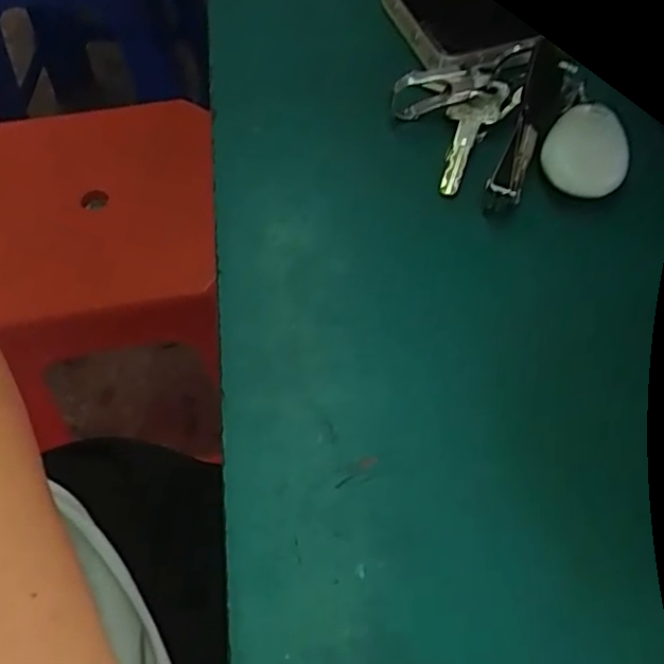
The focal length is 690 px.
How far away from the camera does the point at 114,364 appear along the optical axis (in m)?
1.107

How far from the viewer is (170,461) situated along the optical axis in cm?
41.1

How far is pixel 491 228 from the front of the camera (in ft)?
0.987

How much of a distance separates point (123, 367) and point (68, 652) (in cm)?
96.3

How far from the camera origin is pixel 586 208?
30.4 centimetres

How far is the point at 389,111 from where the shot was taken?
32.7cm

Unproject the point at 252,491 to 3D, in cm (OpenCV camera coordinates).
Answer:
(-2.8, 5.6, 24.0)

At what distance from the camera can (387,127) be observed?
340mm

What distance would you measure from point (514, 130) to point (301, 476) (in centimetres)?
17.9

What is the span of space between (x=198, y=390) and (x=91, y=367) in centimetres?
20.3

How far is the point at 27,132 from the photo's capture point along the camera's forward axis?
0.685 metres

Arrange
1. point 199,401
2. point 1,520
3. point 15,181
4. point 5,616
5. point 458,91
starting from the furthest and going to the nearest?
1. point 199,401
2. point 15,181
3. point 458,91
4. point 1,520
5. point 5,616

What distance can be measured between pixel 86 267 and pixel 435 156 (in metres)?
0.530

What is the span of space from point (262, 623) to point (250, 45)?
15.03 inches

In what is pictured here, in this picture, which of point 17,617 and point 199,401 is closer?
point 17,617

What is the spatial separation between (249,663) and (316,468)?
0.217ft

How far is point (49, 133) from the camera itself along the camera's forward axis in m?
0.675

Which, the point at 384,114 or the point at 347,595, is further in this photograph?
the point at 384,114

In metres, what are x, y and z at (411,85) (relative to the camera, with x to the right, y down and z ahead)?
(0.036, -0.112, 0.311)

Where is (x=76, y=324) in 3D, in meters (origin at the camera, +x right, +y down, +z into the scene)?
(-0.228, -0.007, 0.614)

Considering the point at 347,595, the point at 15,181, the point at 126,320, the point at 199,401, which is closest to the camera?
the point at 347,595

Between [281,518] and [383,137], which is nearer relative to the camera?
[281,518]

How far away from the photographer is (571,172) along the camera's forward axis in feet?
0.969
